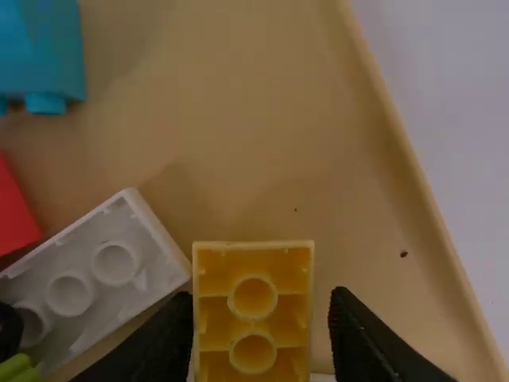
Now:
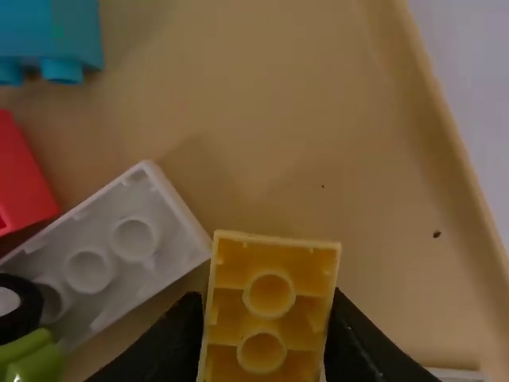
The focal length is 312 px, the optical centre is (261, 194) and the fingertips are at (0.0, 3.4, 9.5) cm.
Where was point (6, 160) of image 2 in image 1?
out of view
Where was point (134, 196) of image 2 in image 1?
[115, 223]
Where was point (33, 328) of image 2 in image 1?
[13, 353]
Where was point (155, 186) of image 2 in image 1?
[135, 213]
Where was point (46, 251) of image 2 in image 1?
[28, 276]
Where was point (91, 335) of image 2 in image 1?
[70, 357]
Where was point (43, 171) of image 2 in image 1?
[27, 198]
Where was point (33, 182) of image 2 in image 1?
[17, 211]
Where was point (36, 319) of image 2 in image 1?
[16, 344]
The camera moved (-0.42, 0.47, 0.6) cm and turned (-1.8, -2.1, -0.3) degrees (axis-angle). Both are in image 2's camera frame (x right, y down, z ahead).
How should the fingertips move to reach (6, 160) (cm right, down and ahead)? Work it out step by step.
Match in image 1: out of view, so can't triangulate
Estimated depth ~ 7.9 cm
Right of the camera = (x - centre x) * depth / focal length = (6 - 261) * 7.9 / 312 = -6.5 cm
Down from the camera = (y - centre y) * depth / focal length = (160 - 194) * 7.9 / 312 = -0.9 cm
Offset = (right, down, depth) - fingertips = (-6.5, -0.9, 7.9) - (0.0, 3.4, 9.5) = (-6.5, -4.3, -1.6) cm
Would the fingertips close on that exact spot? no
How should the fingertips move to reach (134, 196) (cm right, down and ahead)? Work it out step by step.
Match in image 1: (115, 223)
Lens distortion: small
Without the rotation = (115, 223) rotated by (1.8, 2.1, 0.3) degrees = (129, 212)
Disparity in y = 212 - 196 = 16 px
Pixels from centre = 212 - 194 = 18 px
Depth = (focal length * move down - pixels from centre * move ahead) / disparity = (312 * 0.47 - 18 * 0.6) / 16 = (146.64 - 10.8) / 16 = 135.84 / 16 = 8.5 cm
Right of the camera = (x - centre x) * depth / focal length = (134 - 261) * 8.5 / 312 = -3.5 cm
Down from the camera = (y - centre y) * depth / focal length = (196 - 194) * 8.5 / 312 = 0.1 cm
Offset = (right, down, depth) - fingertips = (-3.5, 0.1, 8.5) - (0.0, 3.4, 9.5) = (-3.5, -3.3, -1.0) cm
Would the fingertips close on that exact spot? no
